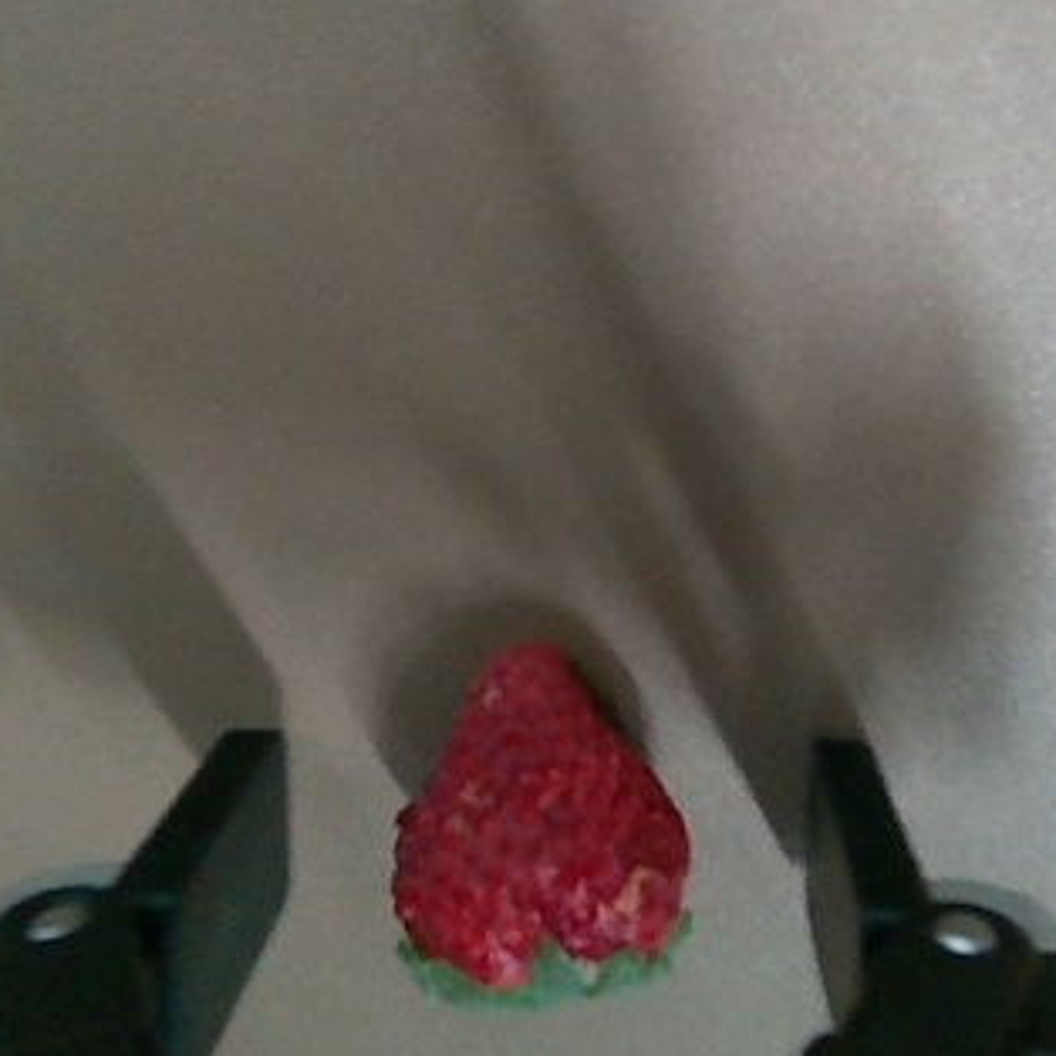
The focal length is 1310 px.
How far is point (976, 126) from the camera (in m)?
0.125
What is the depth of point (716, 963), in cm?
16.0
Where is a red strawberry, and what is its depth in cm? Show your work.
Position in the image: (541, 841)
Edges: (534, 1001), (553, 650)
Apparent size = √((553 - 534)² + (1001 - 650)²) = 352 px
Real size ≈ 3.6 cm
Depth = focal length × real size / apparent size = 1310 × 3.6 / 352 = 13.4 cm
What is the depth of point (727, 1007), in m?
0.162
